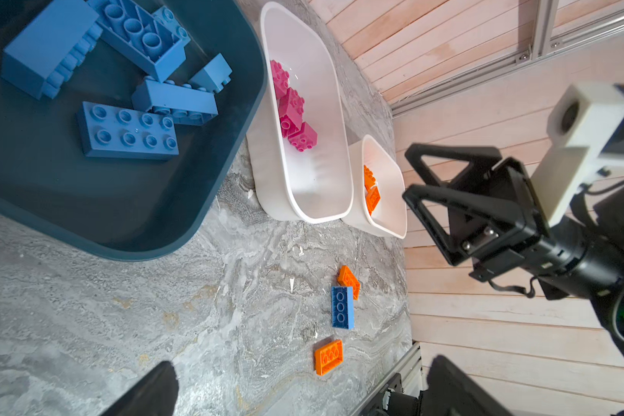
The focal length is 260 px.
### For this frame, decide whether the end effector is aligned with the white container seen at x=302, y=182 to within 0.02 meters. Yes or no?
No.

### Looking at this wrist-camera photo, should the end effector go up or down to be pointed right at the blue lego seen at x=42, y=56?
Up.

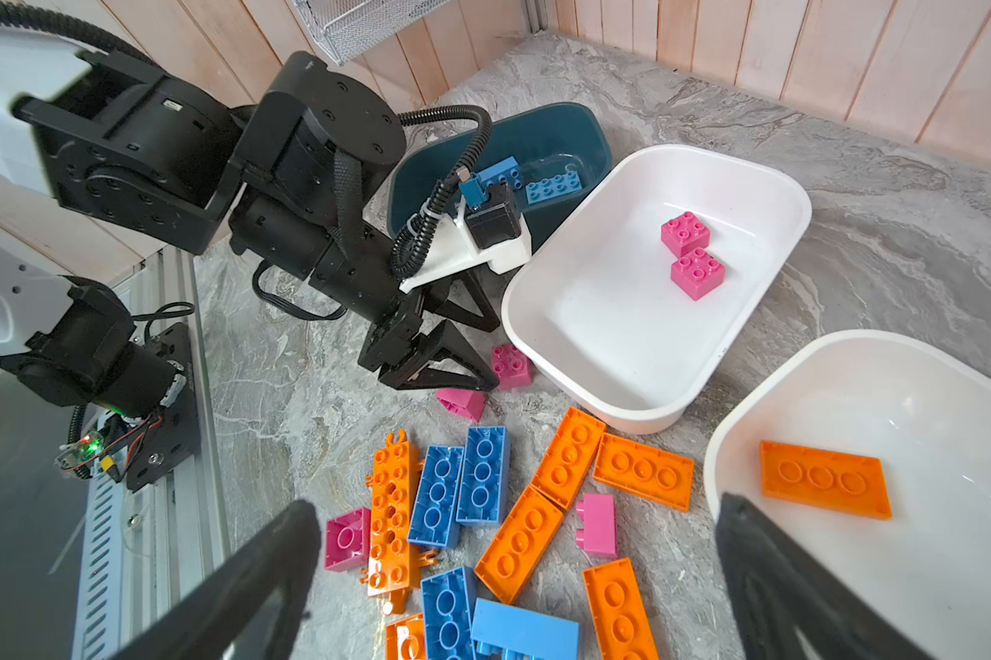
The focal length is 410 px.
### Looking at this wrist-camera photo, should the end effector go up or down to be pointed right at the orange brick seen at x=612, y=588?
Down.

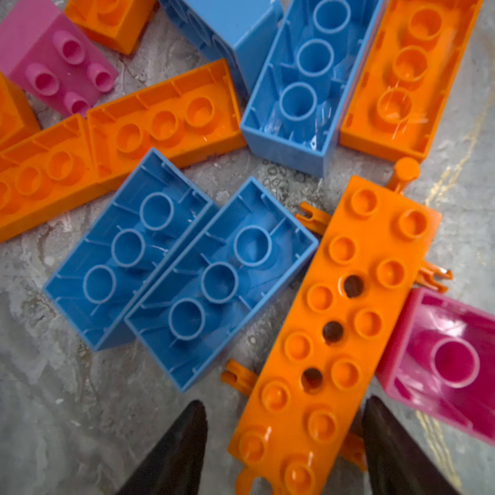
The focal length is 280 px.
### Looking at this wrist-camera photo, should the end effector go up or down to be pointed right at the small pink lego seen at x=37, y=47?
Up.

